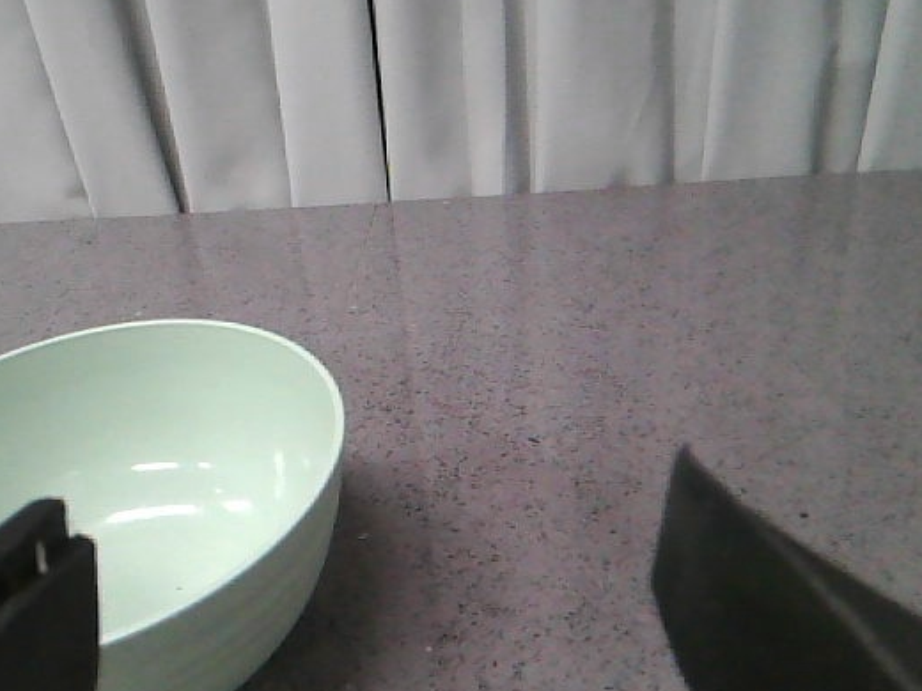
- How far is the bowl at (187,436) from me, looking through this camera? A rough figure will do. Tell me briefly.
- 16 inches from the camera.
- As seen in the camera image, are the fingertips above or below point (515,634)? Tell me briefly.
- In the camera image, the fingertips are above point (515,634).
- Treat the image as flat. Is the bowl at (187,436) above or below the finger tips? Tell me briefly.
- The bowl at (187,436) appears above the finger tips in the image.
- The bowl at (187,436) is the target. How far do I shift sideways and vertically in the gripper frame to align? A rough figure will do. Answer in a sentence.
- The gripper should go 3 inches to the left and 5 inches down.
